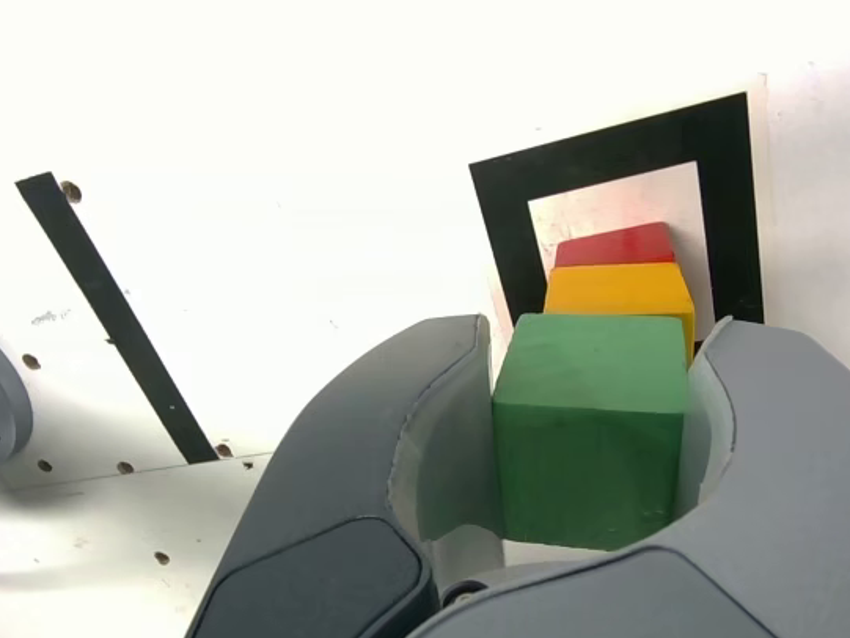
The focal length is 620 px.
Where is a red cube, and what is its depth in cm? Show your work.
Pixel: (618, 244)
Opposite edges: (557, 250), (671, 241)
Size in pixels = sqrt((671 - 557)^2 + (250 - 241)^2) = 114 px
Real size ≈ 4.2 cm
Depth = focal length * real size / size in pixels = 620 * 4.2 / 114 = 22.8 cm
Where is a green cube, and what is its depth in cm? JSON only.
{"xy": [591, 434], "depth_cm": 11.2}
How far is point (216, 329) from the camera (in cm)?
27.9
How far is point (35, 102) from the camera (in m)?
0.240
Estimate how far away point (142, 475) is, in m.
0.332
